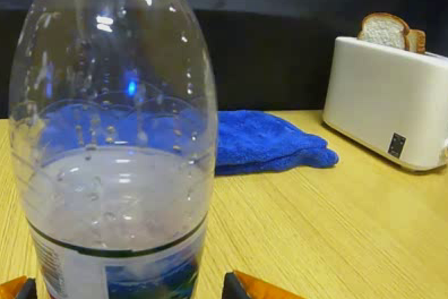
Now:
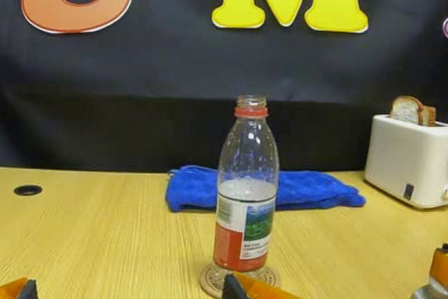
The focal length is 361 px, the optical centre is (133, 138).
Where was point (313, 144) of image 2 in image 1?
[244, 69]
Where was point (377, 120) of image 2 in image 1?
[342, 42]
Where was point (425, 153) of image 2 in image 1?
[423, 92]
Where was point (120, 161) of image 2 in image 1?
out of view
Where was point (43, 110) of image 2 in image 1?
out of view
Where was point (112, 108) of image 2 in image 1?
out of view
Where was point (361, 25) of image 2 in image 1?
out of view
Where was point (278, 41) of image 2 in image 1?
out of view
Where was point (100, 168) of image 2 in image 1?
out of view
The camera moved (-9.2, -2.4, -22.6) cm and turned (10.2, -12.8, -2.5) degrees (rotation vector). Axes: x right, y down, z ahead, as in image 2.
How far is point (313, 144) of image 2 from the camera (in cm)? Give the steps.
Same point in image 1: (244, 69)
Lens distortion: too large to triangulate
Estimated depth ≈ 73.2 cm
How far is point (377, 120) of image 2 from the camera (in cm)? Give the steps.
Same point in image 1: (342, 42)
Lens distortion: too large to triangulate
Estimated depth ≈ 60.7 cm
